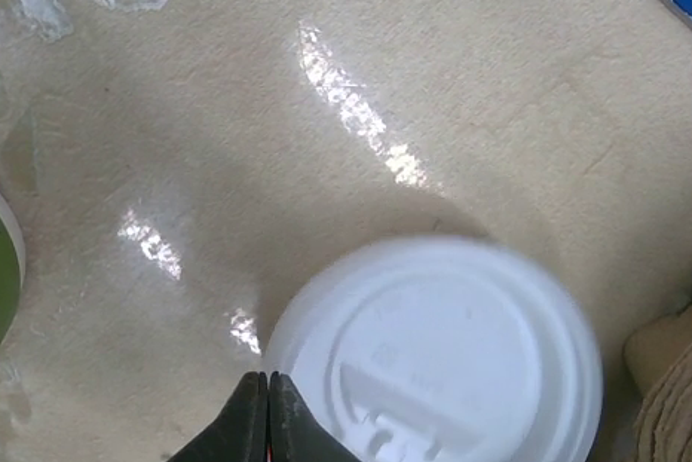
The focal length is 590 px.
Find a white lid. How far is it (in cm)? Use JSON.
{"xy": [435, 351], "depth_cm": 17.0}
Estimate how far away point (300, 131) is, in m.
0.162
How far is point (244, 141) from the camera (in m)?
0.163
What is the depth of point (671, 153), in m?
0.170
